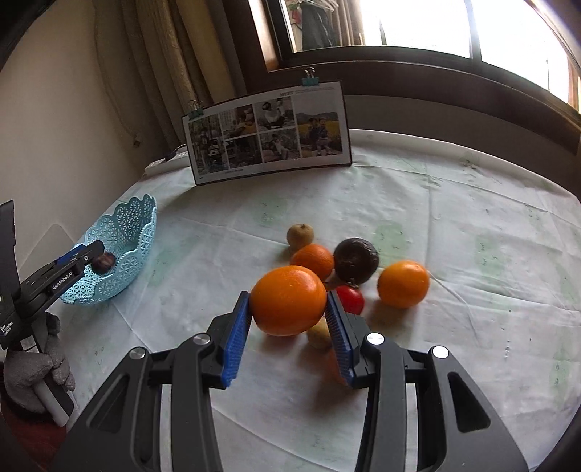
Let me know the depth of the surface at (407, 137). 13.3 inches
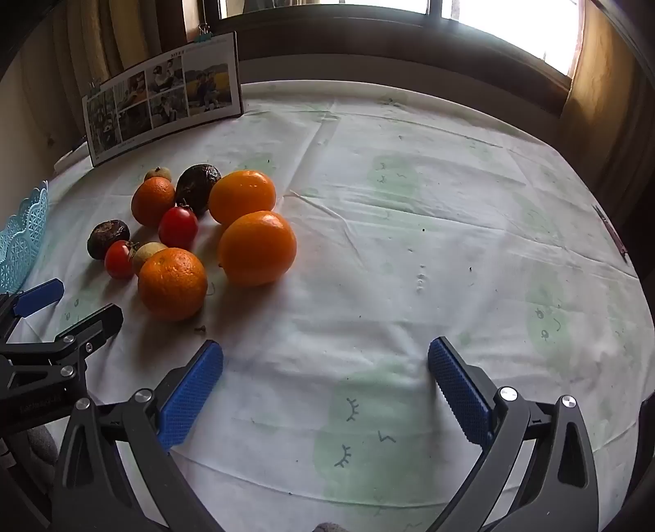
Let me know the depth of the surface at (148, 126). 10.5 inches
